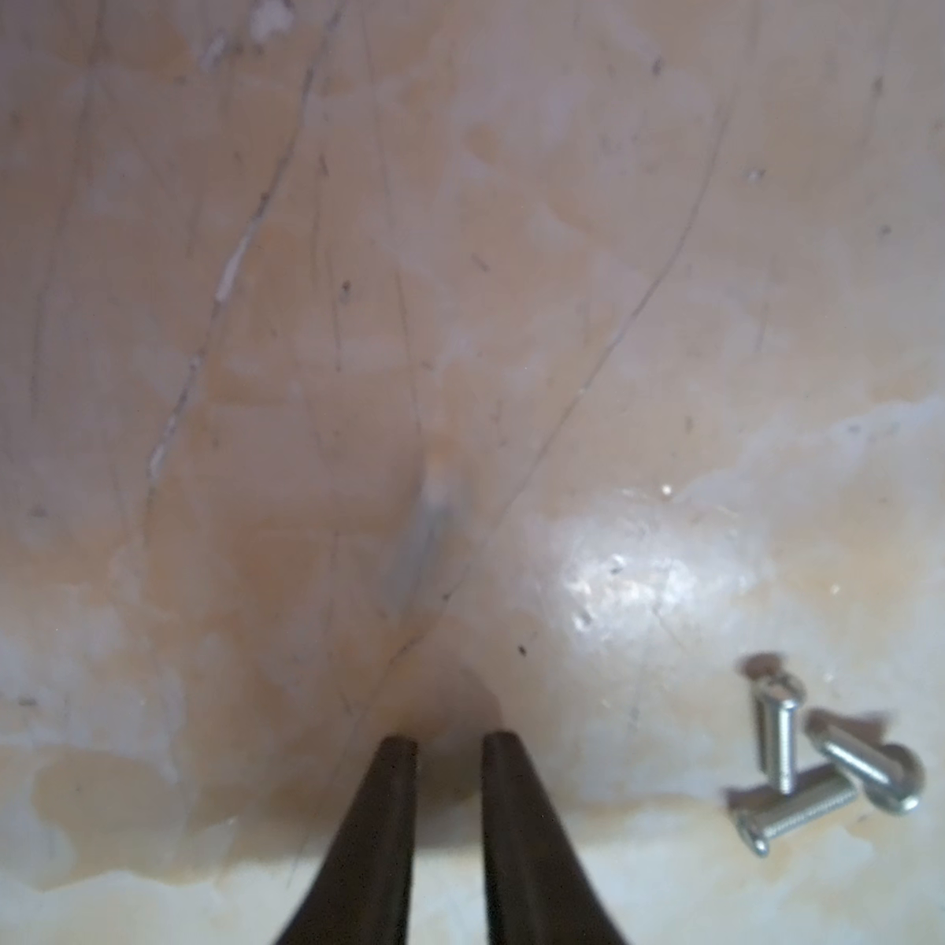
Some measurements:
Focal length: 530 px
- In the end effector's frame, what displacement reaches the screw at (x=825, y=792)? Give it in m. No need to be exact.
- Seen from the gripper's frame, the fingertips reach the screw at (x=825, y=792) by moving 0.07 metres to the right, 0.01 metres down and 0.00 metres forward.
